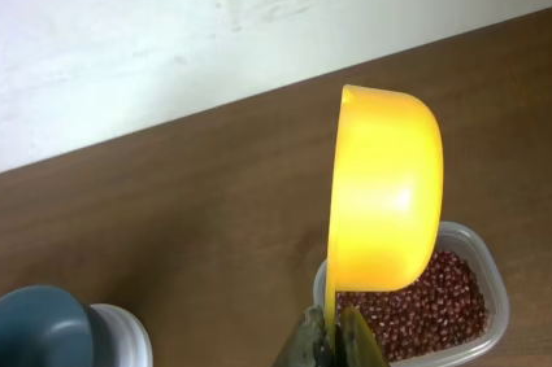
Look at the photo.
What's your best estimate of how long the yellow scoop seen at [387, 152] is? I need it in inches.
2

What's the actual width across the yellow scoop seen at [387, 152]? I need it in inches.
1

